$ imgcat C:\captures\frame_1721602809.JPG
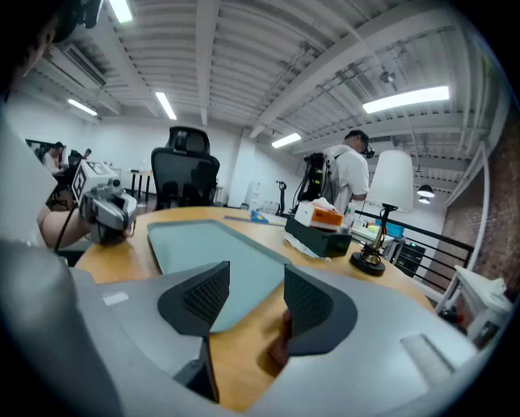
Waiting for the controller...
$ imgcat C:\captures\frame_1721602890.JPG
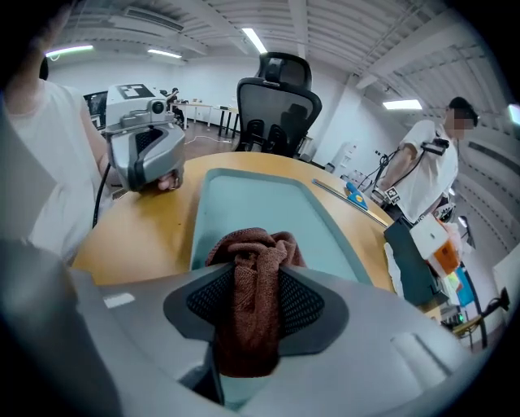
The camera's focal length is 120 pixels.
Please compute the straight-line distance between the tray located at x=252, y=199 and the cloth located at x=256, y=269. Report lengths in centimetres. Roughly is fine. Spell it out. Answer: Fifteen centimetres.
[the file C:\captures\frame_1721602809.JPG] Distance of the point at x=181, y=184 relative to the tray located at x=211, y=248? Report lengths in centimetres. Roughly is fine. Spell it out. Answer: Seventy-six centimetres.
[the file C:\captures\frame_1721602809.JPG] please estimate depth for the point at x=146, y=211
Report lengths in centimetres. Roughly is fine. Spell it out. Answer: Two hundred fourteen centimetres.
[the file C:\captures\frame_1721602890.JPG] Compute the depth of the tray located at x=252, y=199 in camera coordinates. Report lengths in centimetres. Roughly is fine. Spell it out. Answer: Twenty-two centimetres.
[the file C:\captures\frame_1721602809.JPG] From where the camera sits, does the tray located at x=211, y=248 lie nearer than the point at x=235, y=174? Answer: Yes.
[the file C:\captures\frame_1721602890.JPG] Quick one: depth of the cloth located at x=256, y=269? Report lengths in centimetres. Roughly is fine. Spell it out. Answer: Nine centimetres.
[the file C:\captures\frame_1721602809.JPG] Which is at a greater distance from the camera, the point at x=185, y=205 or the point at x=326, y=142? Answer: The point at x=326, y=142.
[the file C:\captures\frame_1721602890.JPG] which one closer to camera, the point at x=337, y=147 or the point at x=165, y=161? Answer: The point at x=165, y=161.
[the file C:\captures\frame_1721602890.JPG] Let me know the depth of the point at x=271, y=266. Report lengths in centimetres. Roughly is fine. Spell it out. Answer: Nine centimetres.
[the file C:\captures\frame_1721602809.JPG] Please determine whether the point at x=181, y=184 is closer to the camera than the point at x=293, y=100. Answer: Yes.
